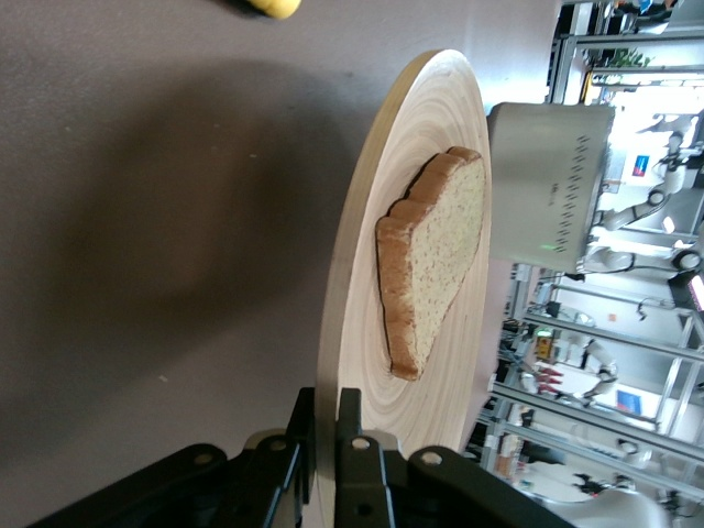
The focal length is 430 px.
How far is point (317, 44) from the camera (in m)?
0.26
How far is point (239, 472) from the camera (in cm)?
11.1
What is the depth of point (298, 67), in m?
0.25
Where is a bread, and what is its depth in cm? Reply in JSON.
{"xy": [433, 265], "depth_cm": 25.3}
